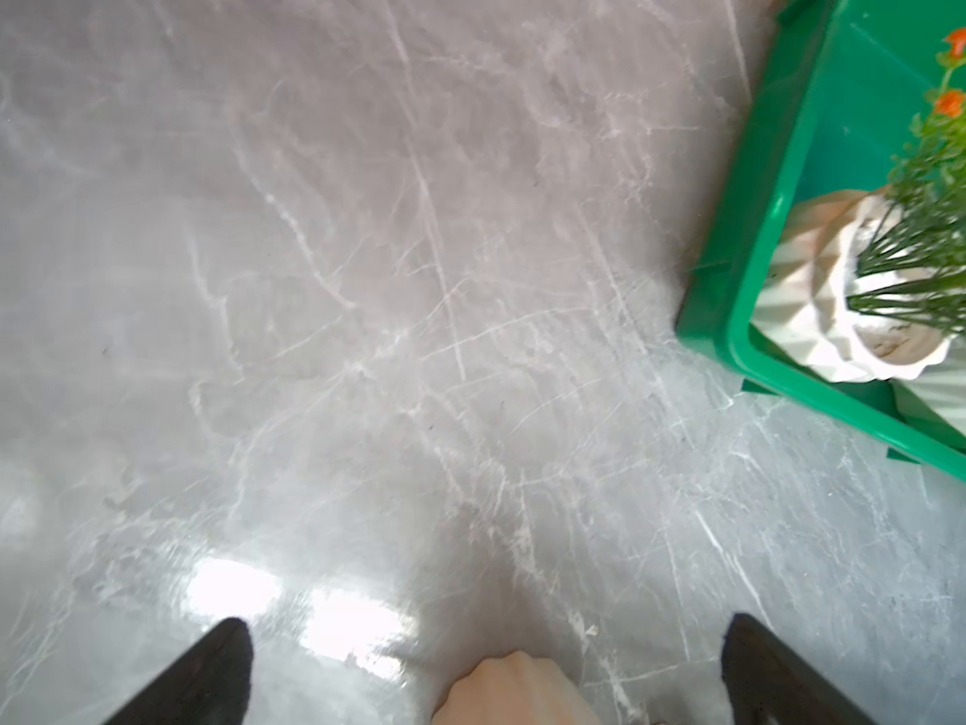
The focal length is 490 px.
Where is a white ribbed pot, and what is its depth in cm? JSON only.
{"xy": [855, 346], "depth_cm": 21.6}
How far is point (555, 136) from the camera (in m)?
0.263
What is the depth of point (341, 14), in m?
0.233
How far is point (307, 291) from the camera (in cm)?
23.5
